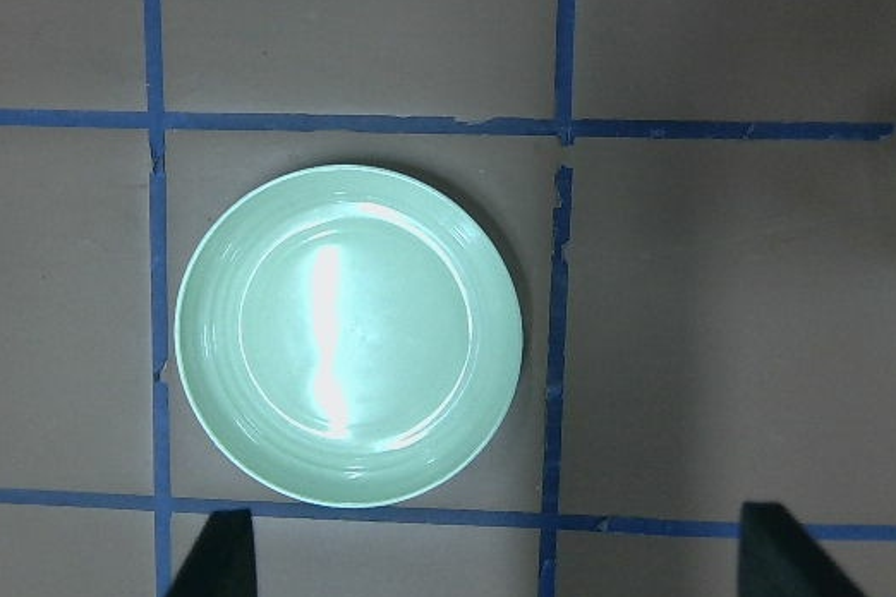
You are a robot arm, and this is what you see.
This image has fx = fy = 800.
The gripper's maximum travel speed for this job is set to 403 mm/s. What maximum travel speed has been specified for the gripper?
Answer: 403 mm/s.
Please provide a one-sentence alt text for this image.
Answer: A pale green plate rests on a grey surface marked with blue tape, viewed from above.
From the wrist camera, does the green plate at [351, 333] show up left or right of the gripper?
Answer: Left.
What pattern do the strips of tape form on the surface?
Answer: A grid of crossing lines.
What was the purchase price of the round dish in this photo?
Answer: The photo cannot show that.
